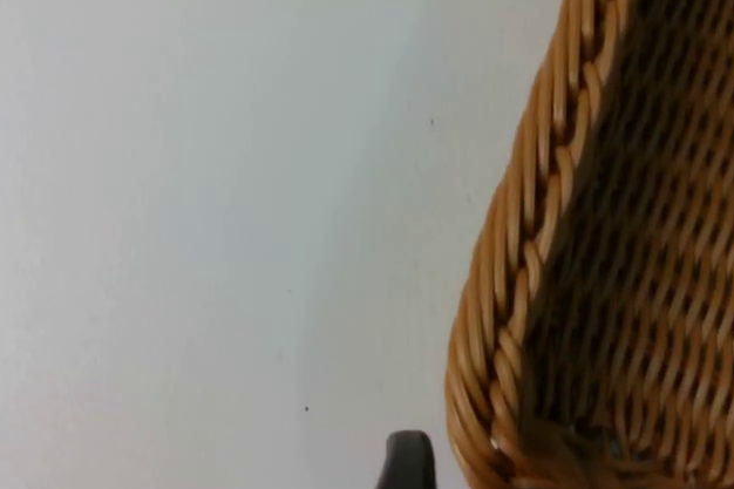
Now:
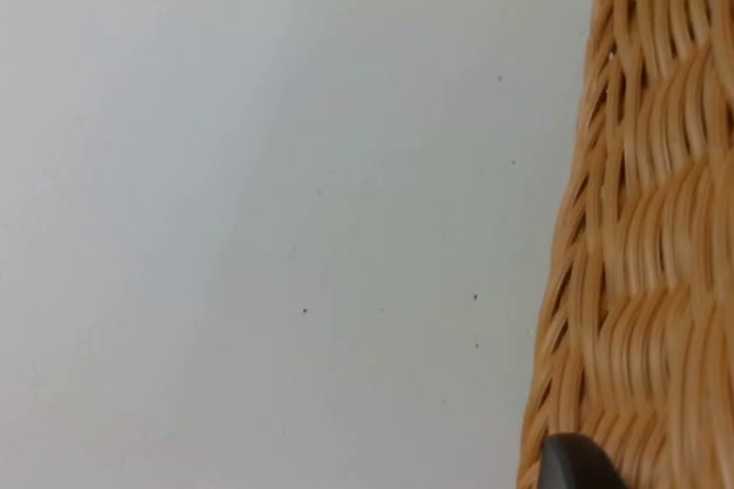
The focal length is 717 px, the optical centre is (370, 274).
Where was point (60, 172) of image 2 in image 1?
[60, 333]
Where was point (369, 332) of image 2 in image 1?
[389, 393]
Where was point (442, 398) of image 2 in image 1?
hidden
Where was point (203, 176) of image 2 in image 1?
[190, 294]
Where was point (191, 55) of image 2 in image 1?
[150, 185]
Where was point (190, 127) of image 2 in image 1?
[166, 251]
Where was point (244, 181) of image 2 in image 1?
[230, 286]
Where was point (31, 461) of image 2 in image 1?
out of view
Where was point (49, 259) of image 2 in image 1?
[72, 416]
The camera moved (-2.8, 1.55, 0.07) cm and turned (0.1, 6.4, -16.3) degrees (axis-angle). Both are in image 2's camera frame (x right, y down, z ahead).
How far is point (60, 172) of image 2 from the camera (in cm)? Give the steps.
Match in image 1: (60, 333)
Lens distortion: small
With the camera's turn undone = (60, 333) rotated by (-0.1, -6.4, 16.3) degrees = (-44, 231)
Parallax in x = -44 - 60 = -104 px
Pixels from centre = -44 - 370 = -414 px
Depth = (focal length * move right - pixels from centre * move ahead) / parallax = (717 * (-2.8) - (-414) * 0.07) / (-104) = (-2007.6 - (-28.98)) / (-104) = -1978.62 / (-104) = 19.0 cm
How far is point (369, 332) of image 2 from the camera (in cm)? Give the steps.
Match in image 1: (389, 393)
Lens distortion: small
With the camera's turn undone = (389, 393) rotated by (-0.1, -6.4, 16.3) degrees = (275, 384)
Parallax in x = 275 - 369 = -94 px
Pixels from centre = 275 - 370 = -95 px
Depth = (focal length * move right - pixels from centre * move ahead) / parallax = (717 * (-2.8) - (-95) * 0.07) / (-94) = (-2007.6 - (-6.65)) / (-94) = -2000.95 / (-94) = 21.3 cm
